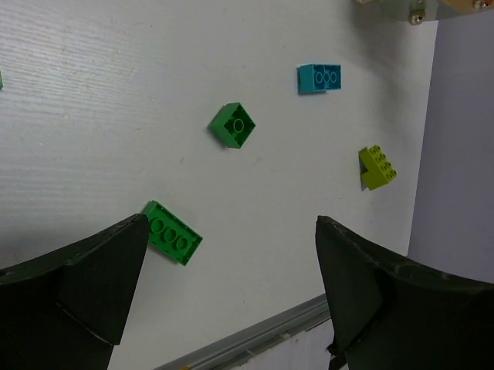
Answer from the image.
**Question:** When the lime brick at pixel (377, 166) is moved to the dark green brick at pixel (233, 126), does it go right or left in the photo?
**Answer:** left

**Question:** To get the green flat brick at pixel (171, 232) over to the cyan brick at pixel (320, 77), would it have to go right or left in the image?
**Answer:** right

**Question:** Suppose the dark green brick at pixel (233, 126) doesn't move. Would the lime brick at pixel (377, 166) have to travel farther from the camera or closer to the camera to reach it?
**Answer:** closer

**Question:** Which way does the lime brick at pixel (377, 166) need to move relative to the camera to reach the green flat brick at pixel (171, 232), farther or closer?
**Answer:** closer

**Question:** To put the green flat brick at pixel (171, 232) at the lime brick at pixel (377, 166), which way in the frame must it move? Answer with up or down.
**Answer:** up

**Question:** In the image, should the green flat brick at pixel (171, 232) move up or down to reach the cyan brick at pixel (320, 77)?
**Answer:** up

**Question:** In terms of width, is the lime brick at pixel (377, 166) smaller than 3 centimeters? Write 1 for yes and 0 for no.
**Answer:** 0

